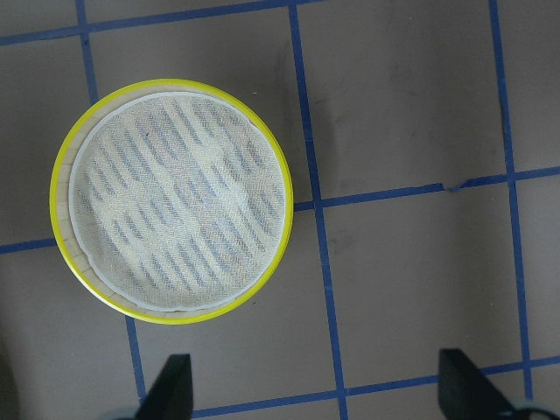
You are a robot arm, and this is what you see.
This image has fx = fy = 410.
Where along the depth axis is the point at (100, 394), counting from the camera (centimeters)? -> Approximately 50 centimeters.
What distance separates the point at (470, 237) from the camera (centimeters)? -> 49 centimeters, roughly.
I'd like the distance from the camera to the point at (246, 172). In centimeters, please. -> Roughly 43 centimeters.
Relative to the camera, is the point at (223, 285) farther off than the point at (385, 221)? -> Nope
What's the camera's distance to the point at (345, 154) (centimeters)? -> Roughly 48 centimeters from the viewpoint.
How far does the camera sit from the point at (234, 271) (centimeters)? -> Around 43 centimeters.
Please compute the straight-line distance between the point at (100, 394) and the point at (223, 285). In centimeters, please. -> About 23 centimeters.
